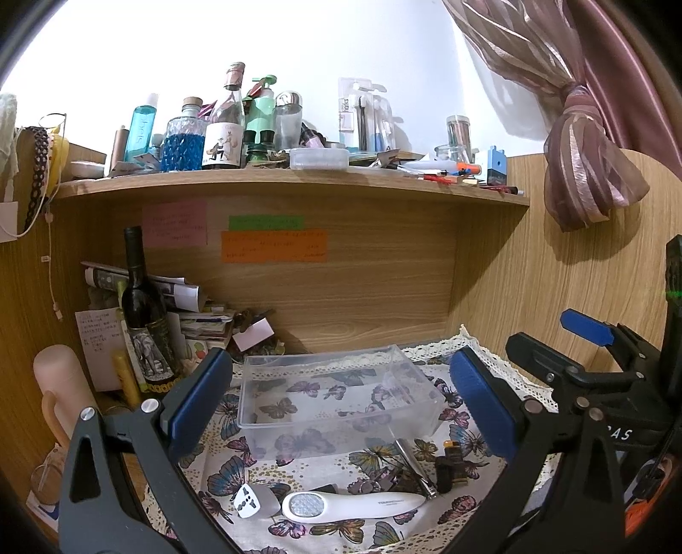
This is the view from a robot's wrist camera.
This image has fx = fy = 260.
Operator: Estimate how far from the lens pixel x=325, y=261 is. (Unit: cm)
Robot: Pixel x=325, y=261 sits about 53.0 cm away.
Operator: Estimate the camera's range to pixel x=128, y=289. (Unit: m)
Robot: Close to 0.273 m.
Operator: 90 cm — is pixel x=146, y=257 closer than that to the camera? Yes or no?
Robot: Yes
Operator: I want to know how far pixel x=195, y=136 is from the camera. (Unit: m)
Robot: The camera is 0.262 m from pixel x=195, y=136.
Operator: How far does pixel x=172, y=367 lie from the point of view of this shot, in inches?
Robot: 12.4 in from the camera.
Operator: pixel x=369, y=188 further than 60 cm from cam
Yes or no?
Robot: No
